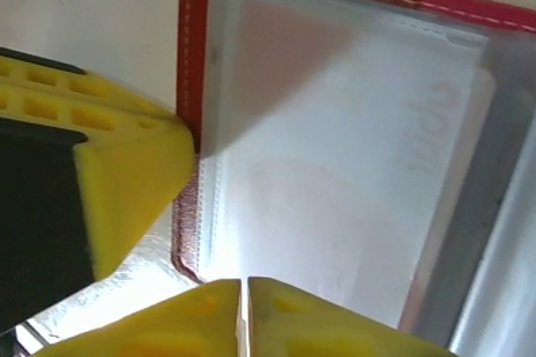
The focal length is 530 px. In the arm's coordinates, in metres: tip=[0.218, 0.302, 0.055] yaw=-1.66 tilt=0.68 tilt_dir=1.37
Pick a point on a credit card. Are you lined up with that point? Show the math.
Credit card: at (328, 148)
Going straight down, the gripper lands at: (334, 227)
Gap right in the picture ~ -0.004 m
Gap up in the picture ~ 0.018 m
Picture right, in the arm's axes = (cos(yaw), sin(yaw)) = (cos(-1.66), sin(-1.66)) = (-0.089, -0.996)
Picture up, in the arm's axes = (-sin(yaw), cos(yaw)) = (0.996, -0.089)
Move = gap right * picture right + gap up * picture up = -0.004 * (-0.089, -0.996) + 0.018 * (0.996, -0.089) = (0.018, 0.002) m
Goal = tip + move = (0.218, 0.302) + (0.018, 0.002) = (0.236, 0.304) m
Distance to move = sqrt(0.018**2 + 0.002**2) = 0.018 m
Lined up (within 0.02 m)? 0.018 < 0.02, so yes
